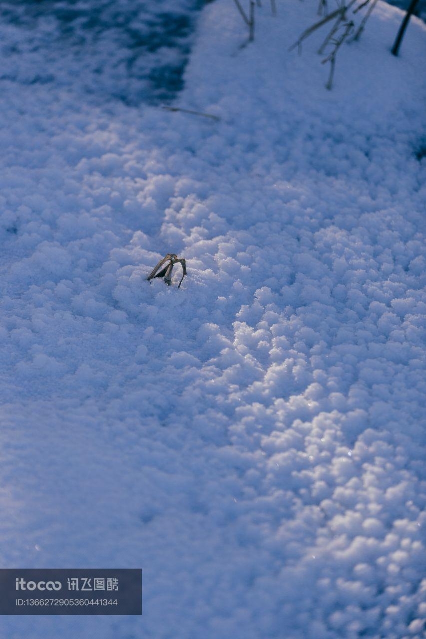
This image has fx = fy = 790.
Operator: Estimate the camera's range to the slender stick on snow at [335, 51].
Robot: About 117.6 cm.
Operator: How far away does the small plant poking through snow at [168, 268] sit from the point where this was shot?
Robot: About 101.2 cm.
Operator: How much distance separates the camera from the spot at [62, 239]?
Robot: About 104.9 cm.
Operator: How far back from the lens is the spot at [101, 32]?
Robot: About 130.8 cm.
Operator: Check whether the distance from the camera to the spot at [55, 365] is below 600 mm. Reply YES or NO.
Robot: NO.
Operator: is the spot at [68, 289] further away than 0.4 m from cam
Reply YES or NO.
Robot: YES.
